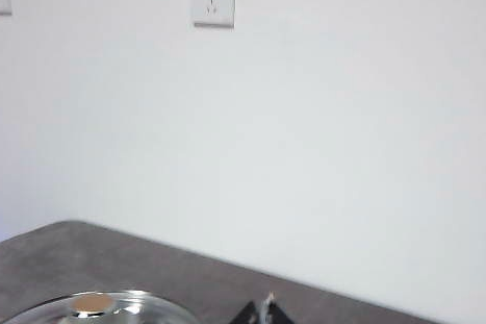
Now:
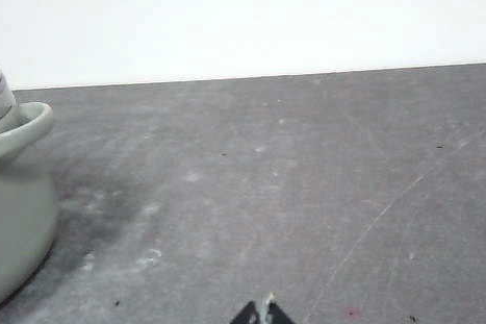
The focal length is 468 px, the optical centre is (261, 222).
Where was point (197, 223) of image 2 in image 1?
out of view
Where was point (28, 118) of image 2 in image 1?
out of view
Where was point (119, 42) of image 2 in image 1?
[280, 244]
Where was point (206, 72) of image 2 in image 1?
[342, 286]
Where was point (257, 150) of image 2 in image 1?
out of view
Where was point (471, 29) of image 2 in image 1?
out of view
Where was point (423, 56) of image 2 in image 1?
out of view
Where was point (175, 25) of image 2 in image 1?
[328, 246]
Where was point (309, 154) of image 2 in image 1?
out of view
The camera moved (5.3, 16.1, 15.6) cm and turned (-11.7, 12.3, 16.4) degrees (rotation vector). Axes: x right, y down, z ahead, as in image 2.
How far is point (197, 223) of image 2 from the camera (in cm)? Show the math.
Match in image 1: out of view, so can't triangulate
Depth ≈ 40.2 cm
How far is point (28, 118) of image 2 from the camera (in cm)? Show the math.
Match in image 1: out of view, so can't triangulate
Depth ≈ 31.8 cm
